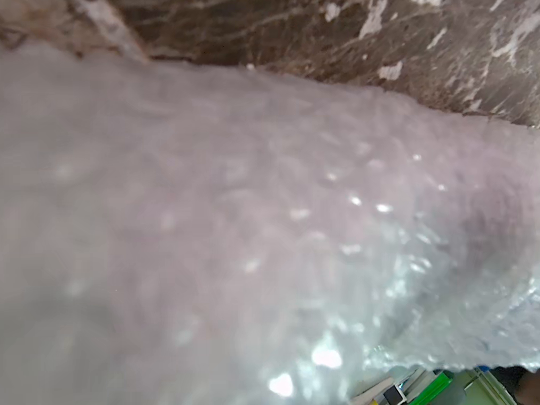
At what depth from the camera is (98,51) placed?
7.0 centimetres

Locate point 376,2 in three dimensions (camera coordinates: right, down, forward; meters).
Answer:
(0.030, -0.052, 0.094)

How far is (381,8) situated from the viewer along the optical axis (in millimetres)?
96

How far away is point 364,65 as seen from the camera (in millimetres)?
108

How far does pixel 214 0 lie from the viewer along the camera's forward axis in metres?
0.074

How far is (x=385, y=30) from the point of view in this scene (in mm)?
102

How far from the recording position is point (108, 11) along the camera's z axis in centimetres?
6.7

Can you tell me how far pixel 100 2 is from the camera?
0.065 meters

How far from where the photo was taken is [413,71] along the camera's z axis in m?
0.121

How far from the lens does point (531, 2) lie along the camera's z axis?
12.6 centimetres
